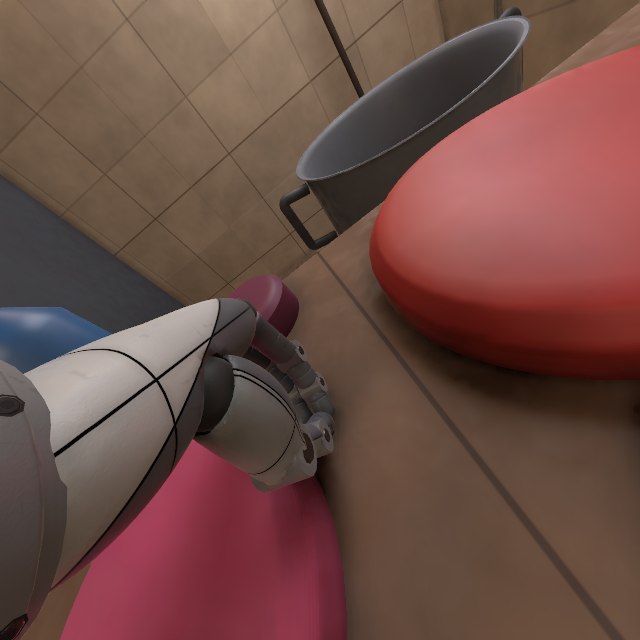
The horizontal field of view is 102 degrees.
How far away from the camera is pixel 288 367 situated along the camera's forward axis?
0.557 feet

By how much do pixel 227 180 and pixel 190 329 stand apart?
1.684 m

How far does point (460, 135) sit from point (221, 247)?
1674 millimetres

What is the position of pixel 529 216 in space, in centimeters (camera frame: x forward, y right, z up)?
(14.0, 11.3, 5.6)

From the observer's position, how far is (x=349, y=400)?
7.23 inches

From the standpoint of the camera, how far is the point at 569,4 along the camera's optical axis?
36.42 inches

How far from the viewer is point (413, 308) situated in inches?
6.43

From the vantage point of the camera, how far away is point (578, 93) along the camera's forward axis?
177mm

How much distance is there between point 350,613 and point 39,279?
1503mm

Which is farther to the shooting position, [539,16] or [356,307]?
[539,16]

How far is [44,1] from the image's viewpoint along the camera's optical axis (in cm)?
97.7

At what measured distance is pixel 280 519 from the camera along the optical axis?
12.7 centimetres

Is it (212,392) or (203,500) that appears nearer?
(212,392)

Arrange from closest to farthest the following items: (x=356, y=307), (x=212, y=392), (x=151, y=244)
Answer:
1. (x=212, y=392)
2. (x=356, y=307)
3. (x=151, y=244)

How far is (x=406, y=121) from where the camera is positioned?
1087 millimetres

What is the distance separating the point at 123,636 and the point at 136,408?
0.176m

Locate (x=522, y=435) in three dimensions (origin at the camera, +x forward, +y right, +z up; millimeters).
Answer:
(123, 96, -55)

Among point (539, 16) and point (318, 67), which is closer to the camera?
point (539, 16)

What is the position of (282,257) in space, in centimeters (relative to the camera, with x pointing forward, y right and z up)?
(184.9, -26.8, 44.7)

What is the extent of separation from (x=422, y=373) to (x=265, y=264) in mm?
1787

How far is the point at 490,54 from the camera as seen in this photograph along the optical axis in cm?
77.5

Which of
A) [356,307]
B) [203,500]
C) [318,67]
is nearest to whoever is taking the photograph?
[203,500]

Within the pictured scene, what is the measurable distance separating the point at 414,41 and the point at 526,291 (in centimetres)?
197.1
